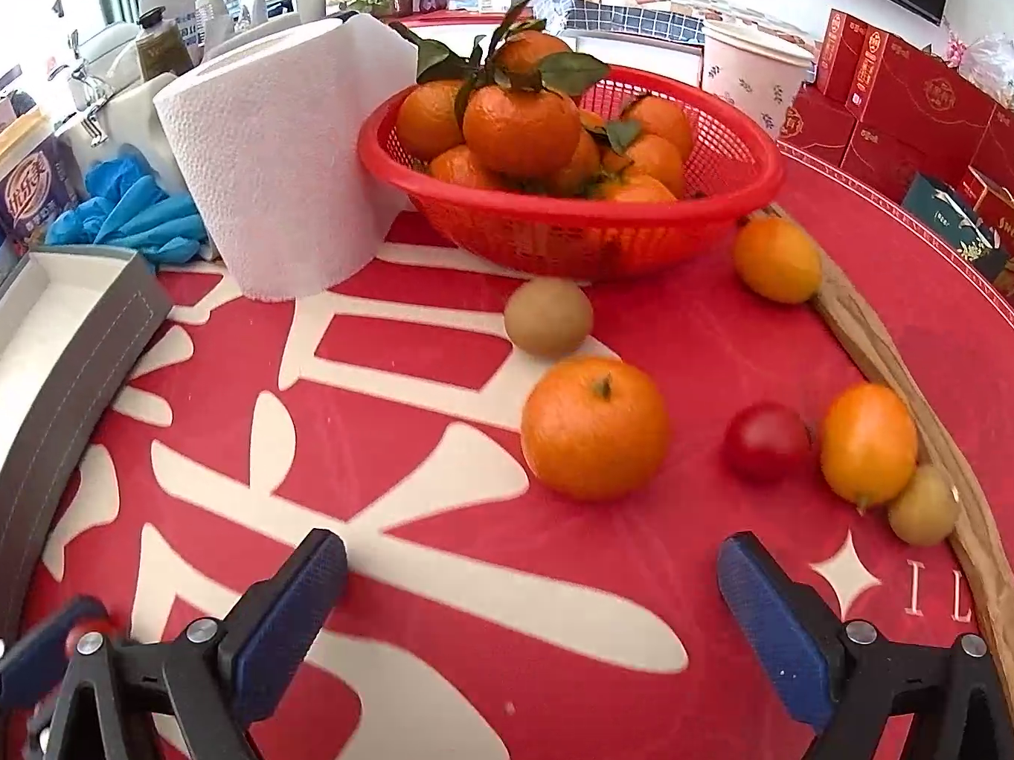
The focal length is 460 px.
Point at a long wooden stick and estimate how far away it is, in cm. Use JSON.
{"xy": [846, 311], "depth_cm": 15.4}
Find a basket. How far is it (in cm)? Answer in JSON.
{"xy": [734, 167], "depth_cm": 16.9}
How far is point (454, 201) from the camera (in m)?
0.12
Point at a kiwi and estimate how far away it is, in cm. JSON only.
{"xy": [548, 311], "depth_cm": 13.1}
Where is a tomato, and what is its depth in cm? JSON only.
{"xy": [768, 439], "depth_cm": 11.1}
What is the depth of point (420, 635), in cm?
10.1
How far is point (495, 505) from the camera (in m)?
0.12
